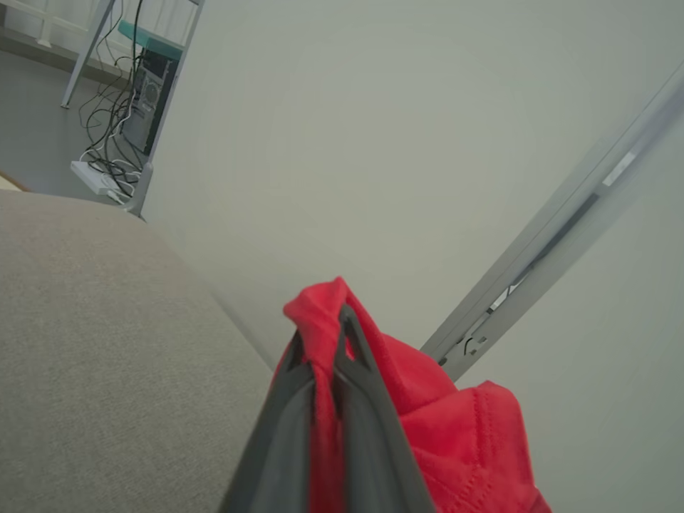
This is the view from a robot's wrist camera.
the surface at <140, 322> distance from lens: 35.0cm
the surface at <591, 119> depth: 45.4cm
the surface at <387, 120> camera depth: 60.6cm
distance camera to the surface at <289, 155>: 72.8cm
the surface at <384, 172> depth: 60.6cm
